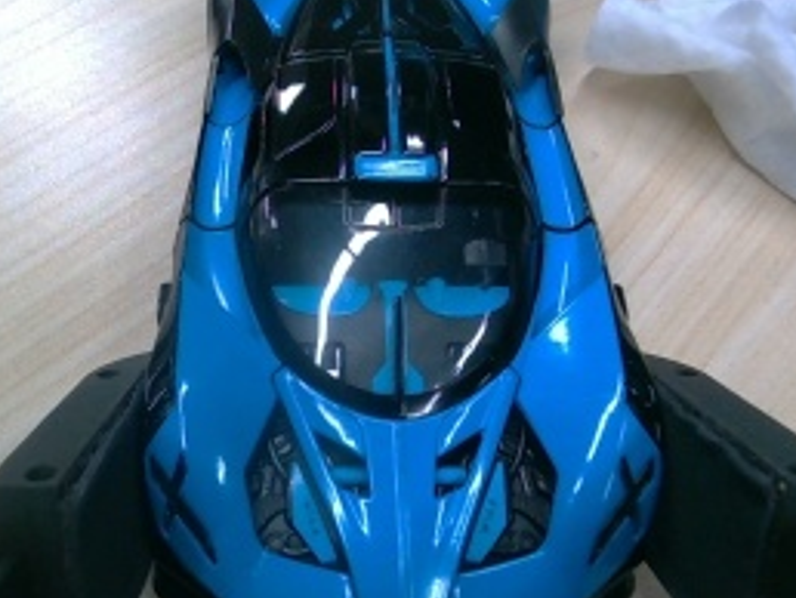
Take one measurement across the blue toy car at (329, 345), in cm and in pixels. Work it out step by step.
True size ≈ 5.8 cm
Edges: (158, 345), (634, 345)
Apparent size = 634 - 158 = 476 px
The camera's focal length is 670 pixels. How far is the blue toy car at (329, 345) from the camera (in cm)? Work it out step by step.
Depth = focal length × true size / apparent size = 670 × 5.8 / 476 = 8.2 cm
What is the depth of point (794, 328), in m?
0.12
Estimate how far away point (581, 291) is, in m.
0.09
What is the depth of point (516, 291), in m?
0.08
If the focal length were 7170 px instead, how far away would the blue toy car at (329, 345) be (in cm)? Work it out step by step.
Depth = focal length × true size / apparent size = 7170 × 5.8 / 476 = 87.4 cm
